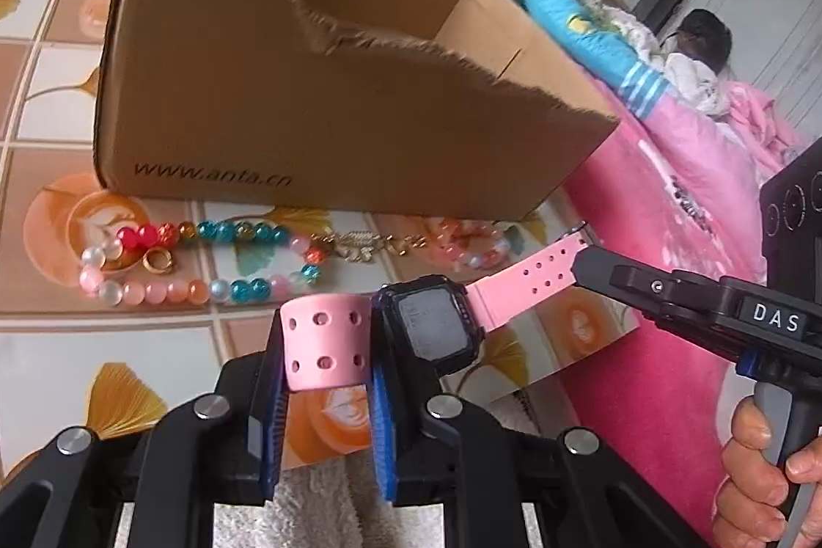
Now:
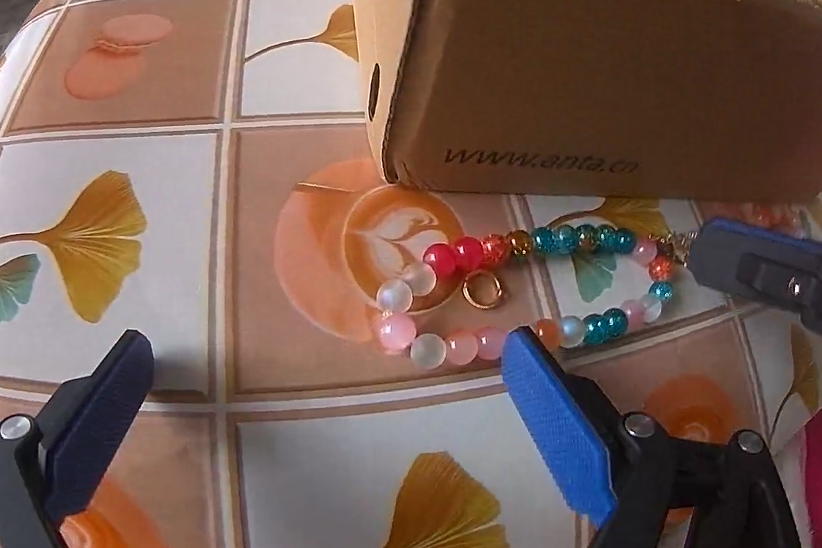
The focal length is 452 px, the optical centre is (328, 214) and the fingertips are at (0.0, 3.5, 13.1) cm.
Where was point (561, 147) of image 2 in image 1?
[221, 164]
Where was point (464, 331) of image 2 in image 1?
[136, 282]
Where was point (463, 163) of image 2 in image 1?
[148, 174]
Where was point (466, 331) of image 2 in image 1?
[137, 282]
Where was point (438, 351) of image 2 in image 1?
[115, 293]
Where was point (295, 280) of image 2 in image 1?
[34, 247]
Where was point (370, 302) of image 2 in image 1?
[79, 262]
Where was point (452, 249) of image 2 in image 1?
[136, 231]
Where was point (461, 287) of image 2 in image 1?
[143, 258]
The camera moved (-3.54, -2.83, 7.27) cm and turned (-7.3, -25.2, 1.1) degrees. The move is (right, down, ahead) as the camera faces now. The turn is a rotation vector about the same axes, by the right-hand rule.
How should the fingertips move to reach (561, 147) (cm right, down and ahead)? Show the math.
Same point in image 1: (221, 164)
Lens distortion: too large to triangulate
Depth by eye ≈ 13.0 cm
Right of the camera ≈ 7.5 cm
Down from the camera ≈ -2.2 cm
Offset = (right, down, depth) - fingertips = (7.5, -2.2, 13.0) - (0.0, 3.5, 13.1) = (7.5, -5.7, -0.1) cm
Between the fingers? no
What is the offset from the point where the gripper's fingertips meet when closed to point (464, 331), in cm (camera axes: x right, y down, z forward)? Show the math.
Same point in image 1: (136, 282)
Lens distortion: too large to triangulate
Depth by eye ≈ 12.1 cm
Right of the camera ≈ 3.9 cm
Down from the camera ≈ 3.3 cm
Offset = (right, down, depth) - fingertips = (3.9, 3.3, 12.1) - (0.0, 3.5, 13.1) = (3.9, -0.2, -1.0) cm
Between the fingers? maybe
